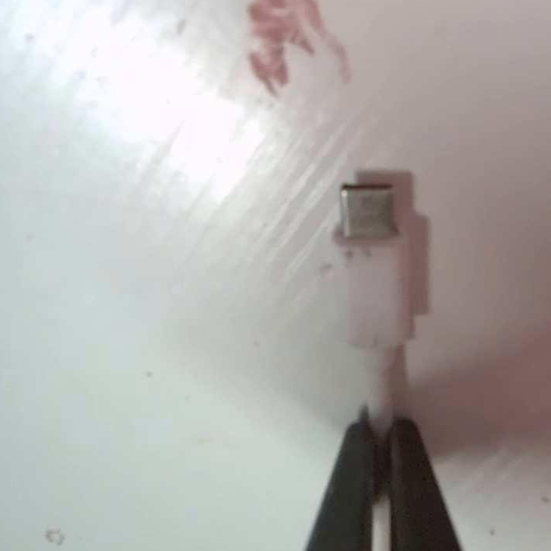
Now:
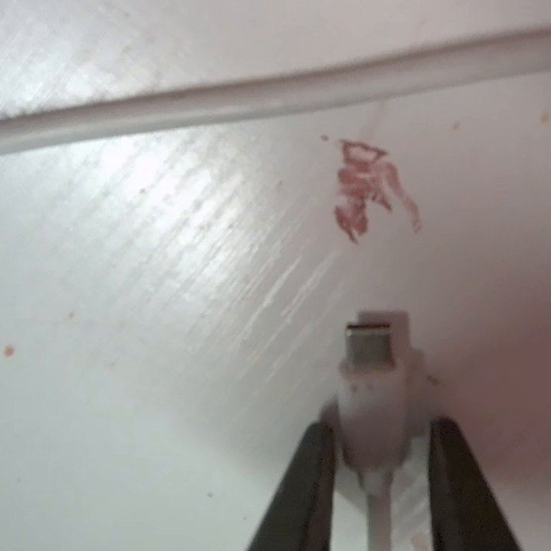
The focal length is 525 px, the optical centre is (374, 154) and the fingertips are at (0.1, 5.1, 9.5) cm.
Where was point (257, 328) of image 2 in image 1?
[179, 196]
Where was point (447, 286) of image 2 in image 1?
[388, 147]
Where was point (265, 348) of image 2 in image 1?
[190, 218]
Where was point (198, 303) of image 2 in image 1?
[109, 168]
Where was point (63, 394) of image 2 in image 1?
out of view
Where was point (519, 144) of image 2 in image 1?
out of view
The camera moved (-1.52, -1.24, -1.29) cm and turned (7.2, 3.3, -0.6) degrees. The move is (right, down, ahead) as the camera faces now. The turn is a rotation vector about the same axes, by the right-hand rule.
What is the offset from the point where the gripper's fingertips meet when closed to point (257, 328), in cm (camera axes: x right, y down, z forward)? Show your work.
In image 1: (179, 196)
Lens distortion: small
Without the rotation = (179, 196) rotated by (-7.2, -3.3, 0.6) degrees = (139, 263)
Disparity in x = 139 - 257 = -118 px
Pixels from centre = 139 - 374 = -235 px
Depth = (focal length × move right - pixels from centre × move ahead) / disparity = (525 × (-1.52) - (-235) × (-1.29)) / (-118) = (-798 - 303.15) / (-118) = -1101.15 / (-118) = 9.3 cm
Right of the camera ≈ -2.1 cm
Down from the camera ≈ 2.9 cm
From the fingertips = (right, down, depth) - fingertips = (-2.1, 2.9, 9.3) - (0.1, 5.1, 9.5) = (-2.2, -2.2, -0.2) cm
Would the fingertips close on that exact spot? no
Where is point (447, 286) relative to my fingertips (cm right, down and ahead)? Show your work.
In image 1: (388, 147)
Lens distortion: small
Without the rotation = (388, 147) rotated by (-7.2, -3.3, 0.6) degrees = (357, 213)
Disparity in x = 357 - 447 = -90 px
Pixels from centre = 357 - 374 = -17 px
Depth = (focal length × move right - pixels from centre × move ahead) / disparity = (525 × (-1.52) - (-17) × (-1.29)) / (-90) = (-798 - 21.93) / (-90) = -819.93 / (-90) = 9.1 cm
Right of the camera ≈ 1.3 cm
Down from the camera ≈ 2.1 cm
From the fingertips = (right, down, depth) - fingertips = (1.3, 2.1, 9.1) - (0.1, 5.1, 9.5) = (1.2, -3.0, -0.4) cm
Would the fingertips close on that exact spot? no
